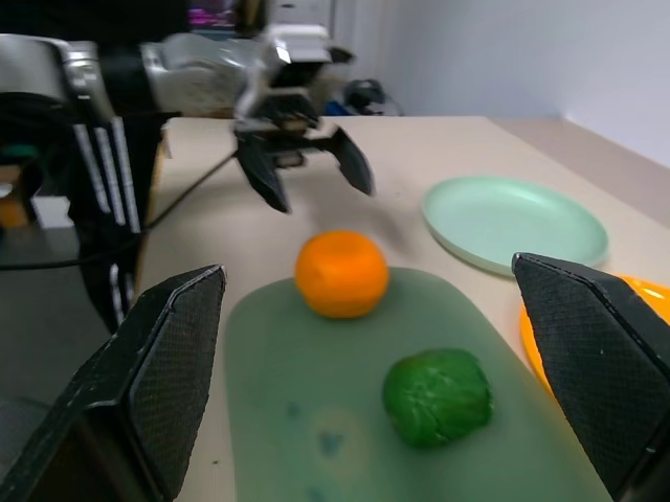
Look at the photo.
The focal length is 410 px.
Where along the depth axis is point <287, 29>, counting from the camera?
~0.285 m
For this image, determine the depth of point <472, 372>.
~0.239 m
Estimate the real-world distance between point <439, 474> and point <356, 421>.
~0.056 m
